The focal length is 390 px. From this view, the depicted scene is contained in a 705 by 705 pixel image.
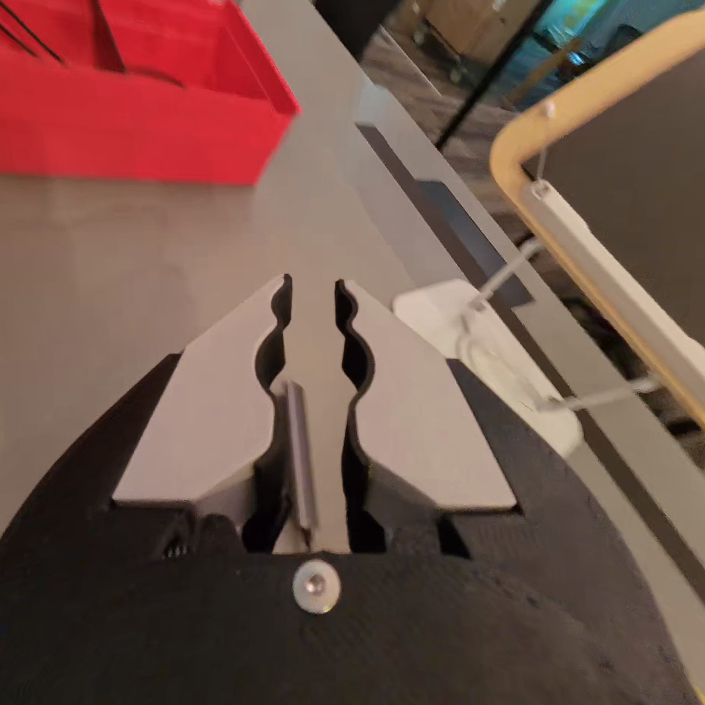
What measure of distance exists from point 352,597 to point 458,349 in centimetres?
41.6

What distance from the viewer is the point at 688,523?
1.654 ft

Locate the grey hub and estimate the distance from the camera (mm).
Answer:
(298, 449), 295 mm

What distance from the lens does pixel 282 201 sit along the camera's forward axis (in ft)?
1.424

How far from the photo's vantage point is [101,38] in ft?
1.097

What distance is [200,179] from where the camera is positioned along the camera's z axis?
377 mm

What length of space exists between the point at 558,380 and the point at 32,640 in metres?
0.564

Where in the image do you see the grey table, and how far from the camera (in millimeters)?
(102, 267), 288 millimeters

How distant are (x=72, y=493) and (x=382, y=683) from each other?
0.053 m

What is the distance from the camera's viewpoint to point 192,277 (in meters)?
0.325

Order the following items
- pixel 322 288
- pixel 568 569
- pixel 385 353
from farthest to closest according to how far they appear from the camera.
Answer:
pixel 322 288
pixel 385 353
pixel 568 569

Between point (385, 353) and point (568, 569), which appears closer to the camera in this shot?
point (568, 569)

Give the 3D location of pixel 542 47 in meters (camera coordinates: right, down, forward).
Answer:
(2.201, -3.622, 4.503)

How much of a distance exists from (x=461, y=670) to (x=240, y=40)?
535 millimetres

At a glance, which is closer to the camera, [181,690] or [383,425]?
[181,690]

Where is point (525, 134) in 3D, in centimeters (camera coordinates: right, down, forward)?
(15.1, -19.6, 34.5)

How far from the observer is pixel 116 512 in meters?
0.061

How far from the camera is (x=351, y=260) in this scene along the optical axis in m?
0.443

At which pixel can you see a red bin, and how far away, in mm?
[77,134], 276 mm

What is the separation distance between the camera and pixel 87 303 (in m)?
0.270
